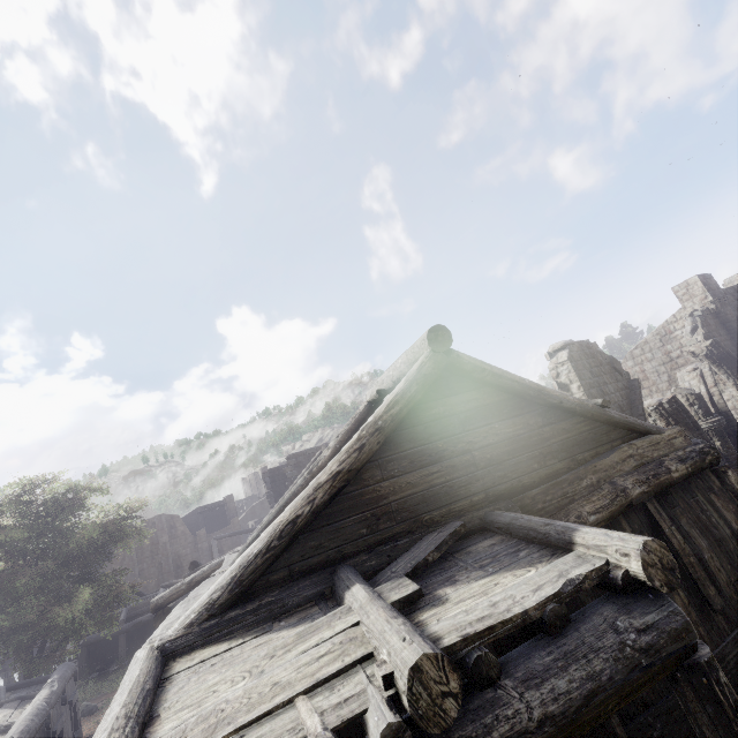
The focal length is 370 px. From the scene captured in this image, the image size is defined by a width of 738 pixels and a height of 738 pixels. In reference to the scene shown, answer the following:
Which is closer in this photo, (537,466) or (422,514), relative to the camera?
(422,514)

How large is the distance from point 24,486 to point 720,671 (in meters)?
24.4

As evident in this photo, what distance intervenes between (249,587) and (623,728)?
4982 mm

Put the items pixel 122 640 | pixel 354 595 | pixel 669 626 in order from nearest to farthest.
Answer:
1. pixel 669 626
2. pixel 354 595
3. pixel 122 640

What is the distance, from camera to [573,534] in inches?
154

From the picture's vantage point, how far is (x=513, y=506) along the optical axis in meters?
5.50

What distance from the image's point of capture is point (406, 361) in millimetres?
6762

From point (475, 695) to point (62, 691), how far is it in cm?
1543

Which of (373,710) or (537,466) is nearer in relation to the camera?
(373,710)

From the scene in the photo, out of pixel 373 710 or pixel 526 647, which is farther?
pixel 526 647

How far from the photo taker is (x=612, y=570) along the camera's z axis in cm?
335

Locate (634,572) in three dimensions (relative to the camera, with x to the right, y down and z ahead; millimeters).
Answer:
(2344, 1795, 3254)

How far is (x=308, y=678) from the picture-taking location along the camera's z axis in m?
2.93

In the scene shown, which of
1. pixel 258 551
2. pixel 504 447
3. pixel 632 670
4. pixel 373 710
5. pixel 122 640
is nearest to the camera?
pixel 373 710

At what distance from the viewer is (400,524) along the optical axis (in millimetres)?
5121

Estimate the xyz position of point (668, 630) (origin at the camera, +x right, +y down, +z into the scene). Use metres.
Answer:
(2.44, 2.13, 3.01)

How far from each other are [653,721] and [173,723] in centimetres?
569

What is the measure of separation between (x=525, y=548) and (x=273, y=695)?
116 inches

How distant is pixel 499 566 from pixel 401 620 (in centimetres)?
142

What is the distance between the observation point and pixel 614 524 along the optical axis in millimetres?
5777

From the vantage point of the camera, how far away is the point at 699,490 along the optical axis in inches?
253

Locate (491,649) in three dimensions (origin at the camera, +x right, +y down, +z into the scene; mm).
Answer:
(1559, 3564, 4684)

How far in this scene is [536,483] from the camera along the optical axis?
5.88 m
